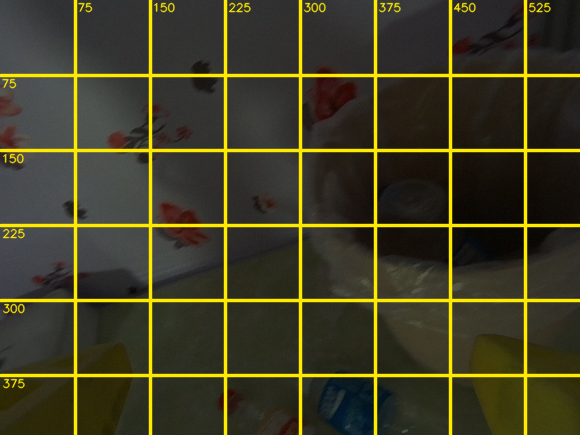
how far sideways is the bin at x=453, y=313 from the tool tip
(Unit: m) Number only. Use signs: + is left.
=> -0.095
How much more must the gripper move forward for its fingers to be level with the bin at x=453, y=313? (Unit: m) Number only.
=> 0.099
